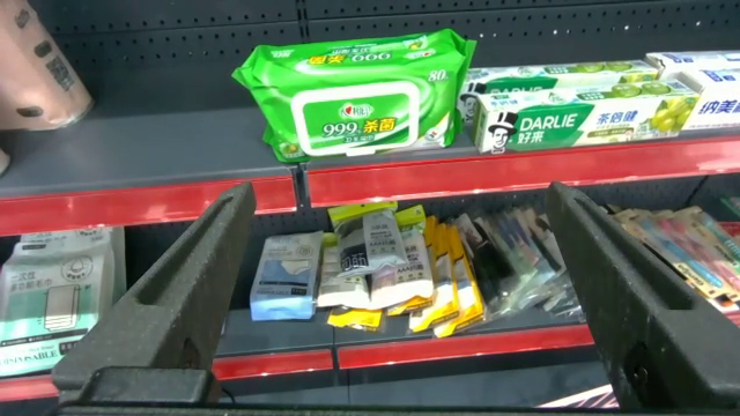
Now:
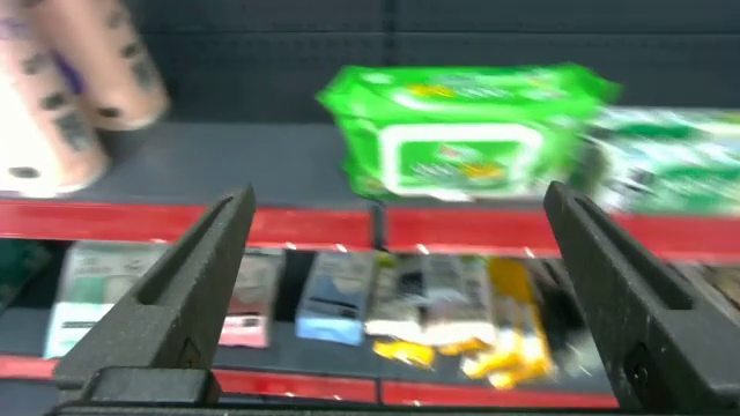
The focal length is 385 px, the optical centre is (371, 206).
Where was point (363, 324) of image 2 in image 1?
[314, 299]
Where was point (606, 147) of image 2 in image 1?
[482, 98]
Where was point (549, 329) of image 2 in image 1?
[481, 279]
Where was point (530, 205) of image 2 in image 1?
[428, 152]
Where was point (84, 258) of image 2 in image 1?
[19, 273]
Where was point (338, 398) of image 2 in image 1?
[298, 371]
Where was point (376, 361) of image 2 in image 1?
[329, 331]
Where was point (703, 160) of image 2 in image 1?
[561, 102]
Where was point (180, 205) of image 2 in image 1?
[112, 189]
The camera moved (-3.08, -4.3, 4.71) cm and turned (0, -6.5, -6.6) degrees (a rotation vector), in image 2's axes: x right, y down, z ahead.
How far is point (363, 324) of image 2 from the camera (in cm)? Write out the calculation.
Same point in image 1: (314, 299)
Lens distortion: small
Without the rotation = (314, 299) rotated by (0, 6.5, 6.6) degrees = (348, 293)
Parallax in y = 293 - 324 = -31 px
Pixels from centre = 293 - 206 = 87 px
Depth = (focal length * move down - pixels from centre * move ahead) / parallax = (385 * (-4.3) - 87 * 4.71) / (-31) = (-1655.5 - 409.77) / (-31) = -2065.27 / (-31) = 66.6 cm
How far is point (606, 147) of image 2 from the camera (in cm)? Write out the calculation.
Same point in image 1: (482, 98)
Lens distortion: small
Without the rotation = (482, 98) rotated by (0, 6.5, 6.6) degrees = (543, 110)
Parallax in x = 543 - 606 = -63 px
Pixels from centre = 543 - 371 = 172 px
Depth = (focal length * move right - pixels from centre * move ahead) / parallax = (385 * (-3.08) - 172 * 4.71) / (-63) = (-1185.8 - 810.12) / (-63) = -1995.92 / (-63) = 31.7 cm
